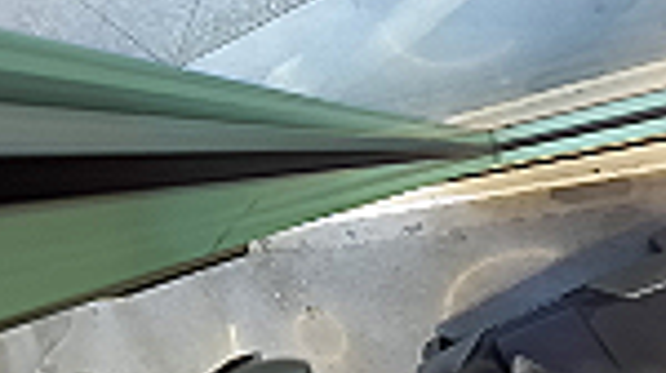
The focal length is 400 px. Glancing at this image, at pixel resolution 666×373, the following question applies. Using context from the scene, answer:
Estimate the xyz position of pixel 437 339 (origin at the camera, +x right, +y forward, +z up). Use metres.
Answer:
(0.264, 1.018, -0.388)

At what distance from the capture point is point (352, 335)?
1223 mm

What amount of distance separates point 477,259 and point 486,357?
259 millimetres

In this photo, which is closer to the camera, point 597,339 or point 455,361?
point 597,339

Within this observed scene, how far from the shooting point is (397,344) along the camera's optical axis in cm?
115.5

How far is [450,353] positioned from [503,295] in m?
0.215

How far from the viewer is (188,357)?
1.592 meters

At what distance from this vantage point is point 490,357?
0.834m

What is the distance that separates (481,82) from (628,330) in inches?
24.11

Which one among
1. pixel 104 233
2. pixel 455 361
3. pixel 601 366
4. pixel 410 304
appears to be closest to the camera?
pixel 104 233

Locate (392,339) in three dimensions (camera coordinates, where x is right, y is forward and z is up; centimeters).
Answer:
(17.3, 116.0, -44.1)

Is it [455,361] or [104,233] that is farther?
[455,361]

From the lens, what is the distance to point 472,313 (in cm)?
101.8

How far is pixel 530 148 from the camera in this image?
70.6 cm

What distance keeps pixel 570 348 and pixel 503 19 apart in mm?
729

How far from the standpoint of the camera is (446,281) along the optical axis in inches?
42.08

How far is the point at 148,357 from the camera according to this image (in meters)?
1.717

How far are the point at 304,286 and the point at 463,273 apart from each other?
1.672 ft

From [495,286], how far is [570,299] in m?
0.259

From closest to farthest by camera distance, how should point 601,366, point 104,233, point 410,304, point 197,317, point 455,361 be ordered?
1. point 104,233
2. point 601,366
3. point 455,361
4. point 410,304
5. point 197,317

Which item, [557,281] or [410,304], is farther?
[410,304]

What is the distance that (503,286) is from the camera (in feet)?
3.280

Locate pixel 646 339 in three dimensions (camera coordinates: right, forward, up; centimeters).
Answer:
(53.2, 68.0, -26.1)
